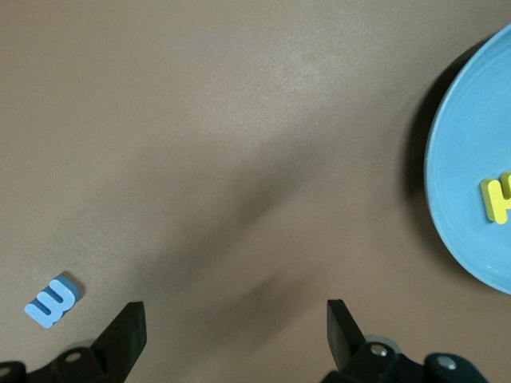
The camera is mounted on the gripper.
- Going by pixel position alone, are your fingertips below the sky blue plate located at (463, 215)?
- Yes.
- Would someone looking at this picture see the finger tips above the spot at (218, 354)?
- Yes.
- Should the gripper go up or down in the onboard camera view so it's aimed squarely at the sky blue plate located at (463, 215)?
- For the fingers to point right at the sky blue plate, the wrist-cam view says move up.
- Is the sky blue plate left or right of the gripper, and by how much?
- In the left-right direction, the sky blue plate is displaced from the claw by 16.2 centimeters to the right.
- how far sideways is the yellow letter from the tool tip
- Centering the tool tip on the yellow letter calls for a sideways translation of 18.0 centimeters to the right.
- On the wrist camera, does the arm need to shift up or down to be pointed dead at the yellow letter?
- To aim directly at the yellow letter, the end effector must shift, in its own camera frame, up.
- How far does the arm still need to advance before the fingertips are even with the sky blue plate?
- The approach depth from the fingertips to the sky blue plate is about 6.3 centimeters.
